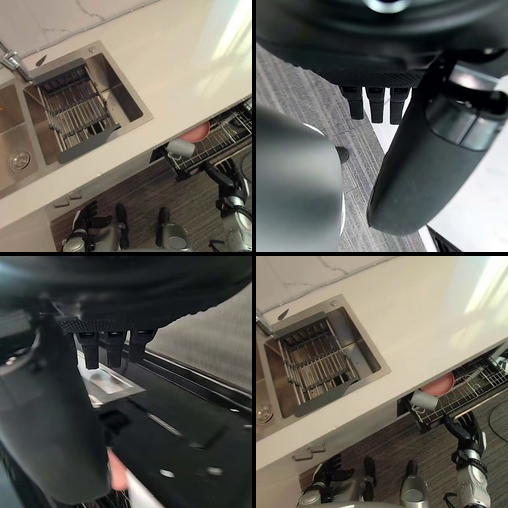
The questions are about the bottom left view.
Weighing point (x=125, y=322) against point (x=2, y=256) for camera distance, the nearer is point (x=2, y=256).
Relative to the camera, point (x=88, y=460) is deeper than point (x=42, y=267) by 2.6cm.
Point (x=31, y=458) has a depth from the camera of 5.6cm.
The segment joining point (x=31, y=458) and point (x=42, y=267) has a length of 5.4cm.
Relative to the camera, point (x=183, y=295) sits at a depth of 5.4cm.
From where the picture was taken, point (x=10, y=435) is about 5.0cm away.
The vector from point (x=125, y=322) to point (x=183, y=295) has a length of 1.9cm.
